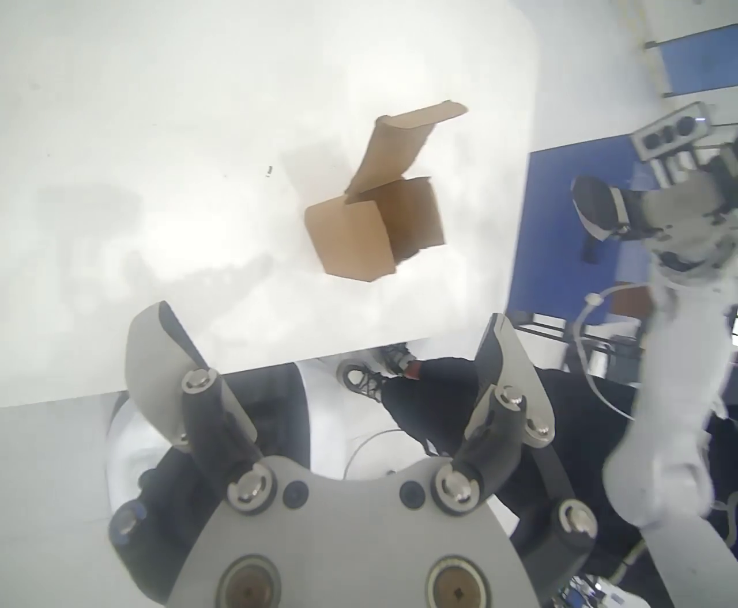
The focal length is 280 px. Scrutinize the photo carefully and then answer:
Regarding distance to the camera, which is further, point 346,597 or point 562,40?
point 562,40

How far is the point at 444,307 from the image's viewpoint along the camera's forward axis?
1.560 ft

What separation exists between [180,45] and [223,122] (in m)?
0.068

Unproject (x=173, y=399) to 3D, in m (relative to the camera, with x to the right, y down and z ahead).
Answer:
(-0.051, 0.026, 0.075)

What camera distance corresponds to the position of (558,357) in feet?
8.881

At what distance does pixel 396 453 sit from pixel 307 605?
1.711 m

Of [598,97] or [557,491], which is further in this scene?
[598,97]

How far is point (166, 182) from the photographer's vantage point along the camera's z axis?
23.2 cm

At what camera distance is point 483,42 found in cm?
41.5

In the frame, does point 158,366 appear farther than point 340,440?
No

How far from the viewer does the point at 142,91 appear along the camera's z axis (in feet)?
0.686

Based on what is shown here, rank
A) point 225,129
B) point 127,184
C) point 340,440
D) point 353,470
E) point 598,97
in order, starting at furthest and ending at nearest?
point 598,97 → point 353,470 → point 340,440 → point 225,129 → point 127,184

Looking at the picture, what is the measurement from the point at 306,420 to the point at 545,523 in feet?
2.503

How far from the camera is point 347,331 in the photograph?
37.0cm

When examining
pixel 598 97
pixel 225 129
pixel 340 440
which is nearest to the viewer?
pixel 225 129

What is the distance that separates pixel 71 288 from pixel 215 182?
5.84 inches

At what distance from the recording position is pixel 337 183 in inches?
12.71

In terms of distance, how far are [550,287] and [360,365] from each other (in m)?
0.813

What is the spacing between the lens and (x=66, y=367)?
21.4 cm

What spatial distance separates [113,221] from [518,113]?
0.650m

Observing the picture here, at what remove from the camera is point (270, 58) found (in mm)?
257

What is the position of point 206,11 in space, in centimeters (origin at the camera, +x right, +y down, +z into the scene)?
(-13.4, -25.9, 22.0)

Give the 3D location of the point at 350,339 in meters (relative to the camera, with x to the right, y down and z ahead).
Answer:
(-0.010, 0.048, 0.377)
